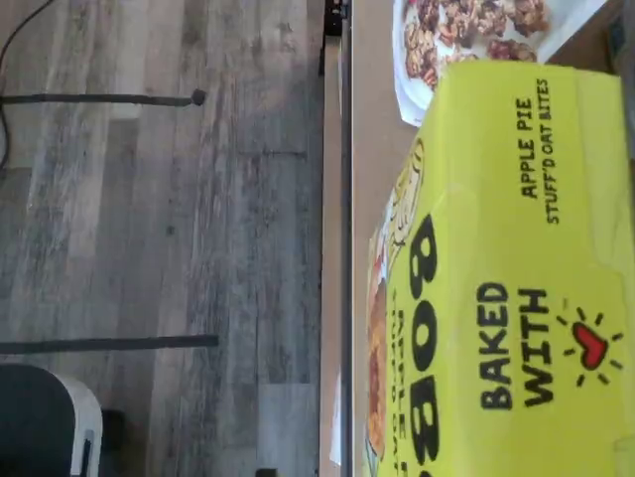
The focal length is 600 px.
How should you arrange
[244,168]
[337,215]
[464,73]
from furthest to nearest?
[244,168] → [337,215] → [464,73]

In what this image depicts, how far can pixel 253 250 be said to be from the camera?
3.474ft

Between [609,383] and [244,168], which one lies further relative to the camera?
[244,168]

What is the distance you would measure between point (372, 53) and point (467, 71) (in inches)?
8.24

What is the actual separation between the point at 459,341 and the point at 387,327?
0.243 feet

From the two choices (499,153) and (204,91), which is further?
(204,91)

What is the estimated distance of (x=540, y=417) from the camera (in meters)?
0.12

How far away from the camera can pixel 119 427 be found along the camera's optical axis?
0.95 meters

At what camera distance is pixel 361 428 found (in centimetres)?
27.2

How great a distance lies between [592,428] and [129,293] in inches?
38.77

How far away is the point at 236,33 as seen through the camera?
3.962ft

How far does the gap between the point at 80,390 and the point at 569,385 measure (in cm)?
69.1

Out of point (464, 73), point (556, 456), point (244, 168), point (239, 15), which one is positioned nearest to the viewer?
point (556, 456)

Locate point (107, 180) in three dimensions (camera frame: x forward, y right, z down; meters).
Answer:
(1.094, -0.397, -0.125)

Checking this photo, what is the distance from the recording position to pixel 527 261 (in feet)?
0.43

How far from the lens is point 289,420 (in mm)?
969

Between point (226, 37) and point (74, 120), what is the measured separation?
0.34 m

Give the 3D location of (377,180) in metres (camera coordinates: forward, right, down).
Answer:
(0.318, 0.027, -0.037)

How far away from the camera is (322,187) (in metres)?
1.03

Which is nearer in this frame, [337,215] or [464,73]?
[464,73]

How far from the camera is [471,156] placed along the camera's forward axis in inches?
5.43

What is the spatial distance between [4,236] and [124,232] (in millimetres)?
206

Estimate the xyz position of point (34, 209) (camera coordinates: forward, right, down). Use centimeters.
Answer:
(107.2, -51.9, -7.1)
